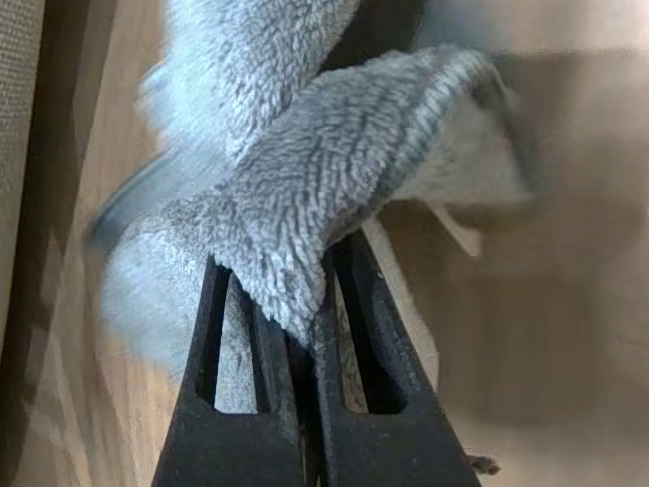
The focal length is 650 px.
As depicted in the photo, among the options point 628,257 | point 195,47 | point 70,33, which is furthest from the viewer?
point 70,33

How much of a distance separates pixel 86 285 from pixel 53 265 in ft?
0.072

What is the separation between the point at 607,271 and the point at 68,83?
0.636ft

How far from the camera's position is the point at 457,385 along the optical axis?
0.184 meters

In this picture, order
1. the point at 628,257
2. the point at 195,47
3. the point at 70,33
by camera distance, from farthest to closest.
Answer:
the point at 70,33 → the point at 628,257 → the point at 195,47

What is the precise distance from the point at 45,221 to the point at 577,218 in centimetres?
20.9

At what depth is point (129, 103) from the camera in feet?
0.751

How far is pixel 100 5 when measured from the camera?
0.222 m

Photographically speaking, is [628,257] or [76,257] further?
[76,257]

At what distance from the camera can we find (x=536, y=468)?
18.4 centimetres

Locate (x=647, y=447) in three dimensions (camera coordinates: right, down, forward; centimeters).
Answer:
(7.7, 4.9, 17.0)

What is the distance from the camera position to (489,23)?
15.1cm

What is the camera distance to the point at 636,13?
0.452 ft

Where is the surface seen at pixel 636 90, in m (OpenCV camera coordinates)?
(0.063, -0.031, 0.143)

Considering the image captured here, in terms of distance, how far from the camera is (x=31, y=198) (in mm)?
270

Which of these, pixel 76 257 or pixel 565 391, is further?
pixel 76 257

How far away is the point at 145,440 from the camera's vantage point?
0.276m

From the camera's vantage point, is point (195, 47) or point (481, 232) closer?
point (195, 47)

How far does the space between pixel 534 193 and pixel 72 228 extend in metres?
0.183

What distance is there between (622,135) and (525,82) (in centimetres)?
2.3

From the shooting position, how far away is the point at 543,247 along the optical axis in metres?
0.162

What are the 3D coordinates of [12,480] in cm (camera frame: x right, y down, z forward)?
(-17.7, 13.5, 35.0)

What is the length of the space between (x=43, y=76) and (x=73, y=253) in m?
0.073
